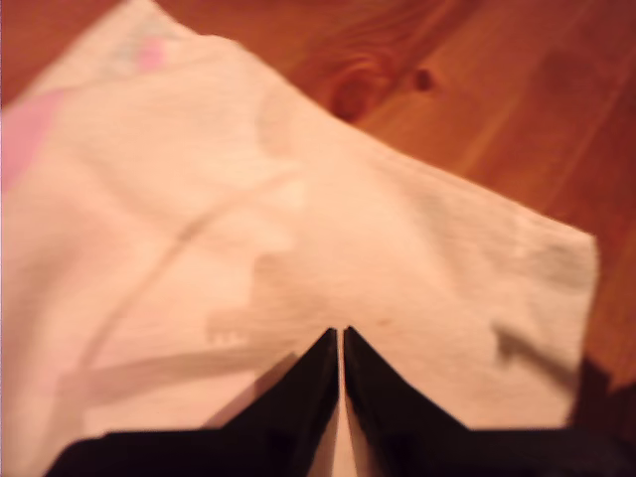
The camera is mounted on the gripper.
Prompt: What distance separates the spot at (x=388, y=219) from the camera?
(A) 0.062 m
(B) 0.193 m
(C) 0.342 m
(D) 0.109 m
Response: B

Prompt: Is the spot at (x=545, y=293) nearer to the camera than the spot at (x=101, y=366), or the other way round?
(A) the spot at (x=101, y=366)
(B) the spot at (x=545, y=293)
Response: A

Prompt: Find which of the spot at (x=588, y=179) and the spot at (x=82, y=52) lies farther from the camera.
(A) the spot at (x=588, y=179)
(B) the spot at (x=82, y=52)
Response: A

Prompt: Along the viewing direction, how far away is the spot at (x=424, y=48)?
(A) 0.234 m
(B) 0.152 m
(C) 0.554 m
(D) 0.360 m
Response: A

